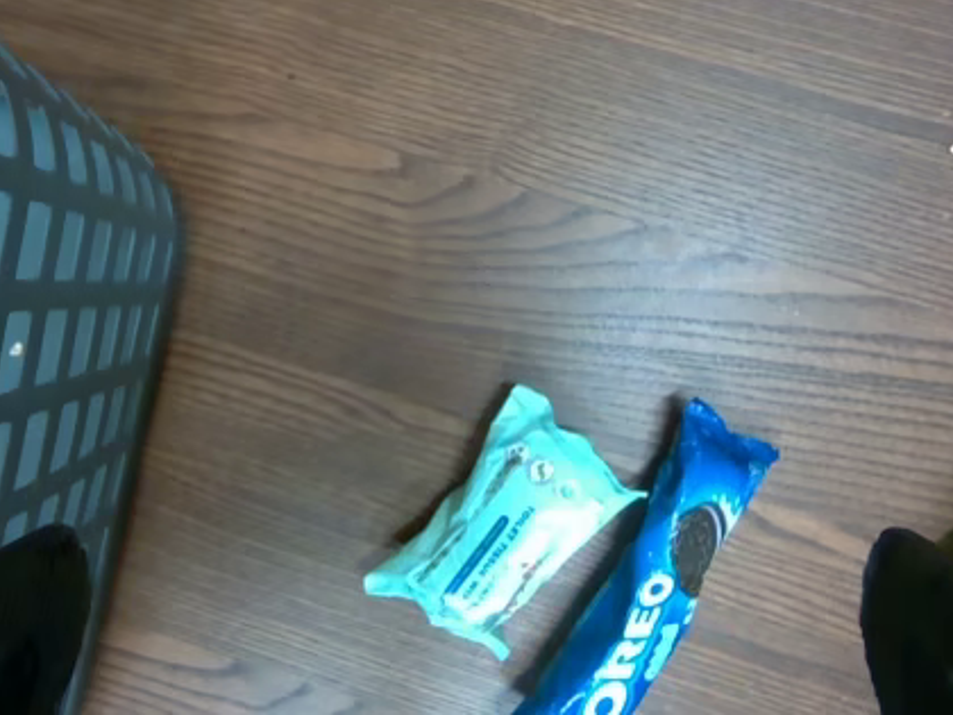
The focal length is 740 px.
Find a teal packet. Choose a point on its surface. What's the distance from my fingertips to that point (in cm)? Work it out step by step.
Where the fingertips would meet: pixel (459, 569), depth ≈ 9.5 cm
Teal packet: pixel (541, 495), depth ≈ 35.7 cm
Forward = object depth − fingertip depth = 35.7 − 9.5 = 26.2 cm
Right of the fingertips ≈ 3.7 cm
Down from the fingertips ≈ 5.7 cm
Total distance = √(forward² + right² + down²) = √(26.2² + 3.7² + 5.7²) = 27.1 cm
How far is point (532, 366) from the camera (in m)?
0.39
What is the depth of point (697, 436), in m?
0.36
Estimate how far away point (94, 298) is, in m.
0.28
